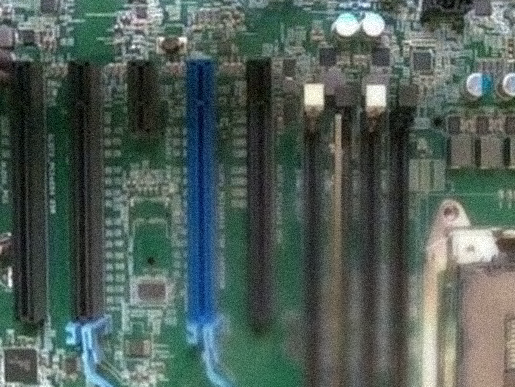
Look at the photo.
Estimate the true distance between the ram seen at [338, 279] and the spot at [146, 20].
0.115 m
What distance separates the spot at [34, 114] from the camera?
0.220 m
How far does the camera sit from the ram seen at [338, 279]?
0.215 m
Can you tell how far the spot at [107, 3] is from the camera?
0.221 m
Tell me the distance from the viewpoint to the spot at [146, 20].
0.221 m
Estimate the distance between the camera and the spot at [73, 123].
0.220 m
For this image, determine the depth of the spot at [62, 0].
0.222 m
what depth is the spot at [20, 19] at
0.222 m
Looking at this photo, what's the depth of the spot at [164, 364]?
0.223 m
